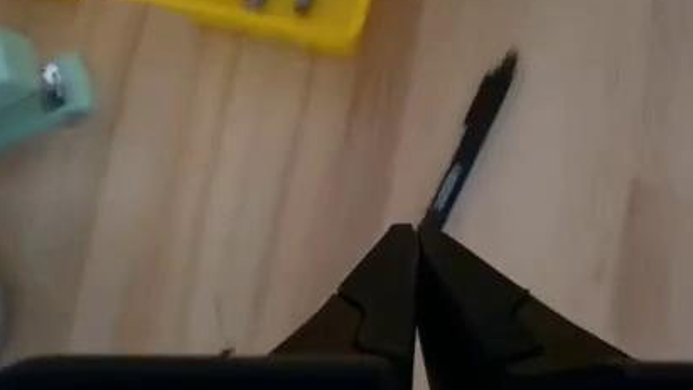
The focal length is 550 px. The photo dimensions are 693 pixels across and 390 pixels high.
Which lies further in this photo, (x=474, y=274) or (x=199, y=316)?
(x=199, y=316)

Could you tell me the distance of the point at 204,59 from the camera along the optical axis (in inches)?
11.13

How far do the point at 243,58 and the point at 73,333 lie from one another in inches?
6.20

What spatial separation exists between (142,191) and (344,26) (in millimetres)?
131

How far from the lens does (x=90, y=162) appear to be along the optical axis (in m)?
0.282

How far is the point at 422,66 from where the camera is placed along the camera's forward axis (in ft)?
0.882

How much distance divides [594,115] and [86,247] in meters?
0.257

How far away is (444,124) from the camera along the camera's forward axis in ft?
0.866

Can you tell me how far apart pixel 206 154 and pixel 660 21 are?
235 mm

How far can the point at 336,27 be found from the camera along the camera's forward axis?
0.273 meters

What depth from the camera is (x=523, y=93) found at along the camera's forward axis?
26.1 centimetres

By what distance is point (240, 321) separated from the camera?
0.264 metres

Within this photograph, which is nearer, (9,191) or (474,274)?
(474,274)

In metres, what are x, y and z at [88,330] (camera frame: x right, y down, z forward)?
(-0.123, 0.064, 0.272)

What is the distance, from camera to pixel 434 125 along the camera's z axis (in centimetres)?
26.4

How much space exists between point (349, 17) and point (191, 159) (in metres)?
0.107

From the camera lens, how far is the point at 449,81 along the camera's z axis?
266mm

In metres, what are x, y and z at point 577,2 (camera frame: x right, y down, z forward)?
(0.116, -0.097, 0.263)

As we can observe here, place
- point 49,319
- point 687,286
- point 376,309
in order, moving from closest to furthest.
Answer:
point 376,309
point 687,286
point 49,319

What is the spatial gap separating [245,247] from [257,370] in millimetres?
235

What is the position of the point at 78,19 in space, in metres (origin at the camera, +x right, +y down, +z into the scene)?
(-0.144, -0.094, 0.294)

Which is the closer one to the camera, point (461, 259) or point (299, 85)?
point (461, 259)

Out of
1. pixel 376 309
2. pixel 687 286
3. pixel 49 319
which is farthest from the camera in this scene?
pixel 49 319
